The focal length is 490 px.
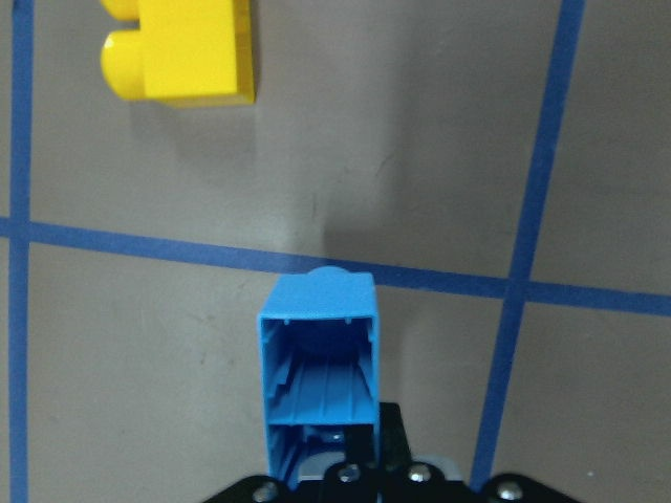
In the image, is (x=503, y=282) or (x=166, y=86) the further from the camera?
(x=503, y=282)

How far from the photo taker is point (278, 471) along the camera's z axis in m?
0.154

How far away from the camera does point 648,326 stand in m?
0.226

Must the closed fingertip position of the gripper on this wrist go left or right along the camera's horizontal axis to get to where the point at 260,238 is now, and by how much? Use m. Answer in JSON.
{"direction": "left", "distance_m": 0.050}

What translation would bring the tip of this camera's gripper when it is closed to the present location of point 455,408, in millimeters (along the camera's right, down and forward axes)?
(45, 18, 77)

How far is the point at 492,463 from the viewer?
24.2cm

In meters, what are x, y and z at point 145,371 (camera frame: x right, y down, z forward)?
(-0.098, 0.060, 0.246)

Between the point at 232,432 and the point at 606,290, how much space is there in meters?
0.195

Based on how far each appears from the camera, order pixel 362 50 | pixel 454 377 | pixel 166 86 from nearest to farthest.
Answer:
pixel 166 86
pixel 362 50
pixel 454 377

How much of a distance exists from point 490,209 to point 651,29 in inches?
3.95

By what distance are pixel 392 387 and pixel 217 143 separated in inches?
5.66

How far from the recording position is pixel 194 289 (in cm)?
23.8

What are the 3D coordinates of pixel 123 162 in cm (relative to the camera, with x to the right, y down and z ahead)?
(-10.1, -4.3, 22.9)

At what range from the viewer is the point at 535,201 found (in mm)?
221

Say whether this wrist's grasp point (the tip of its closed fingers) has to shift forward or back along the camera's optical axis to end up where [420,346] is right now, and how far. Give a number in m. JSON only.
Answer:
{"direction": "forward", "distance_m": 0.073}

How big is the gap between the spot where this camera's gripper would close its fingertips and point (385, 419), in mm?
18

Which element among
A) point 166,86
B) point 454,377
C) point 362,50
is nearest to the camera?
point 166,86

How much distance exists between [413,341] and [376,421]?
0.318 feet

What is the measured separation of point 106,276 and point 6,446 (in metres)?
0.111

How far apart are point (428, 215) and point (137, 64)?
13.9cm

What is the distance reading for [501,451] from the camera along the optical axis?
24.0cm

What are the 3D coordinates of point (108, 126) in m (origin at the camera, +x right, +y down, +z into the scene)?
(-0.107, -0.059, 0.225)

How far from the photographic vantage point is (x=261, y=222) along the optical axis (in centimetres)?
23.1

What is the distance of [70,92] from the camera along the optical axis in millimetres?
224

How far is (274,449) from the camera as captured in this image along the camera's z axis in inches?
5.93

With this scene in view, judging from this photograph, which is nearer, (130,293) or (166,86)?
(166,86)

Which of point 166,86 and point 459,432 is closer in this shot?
point 166,86
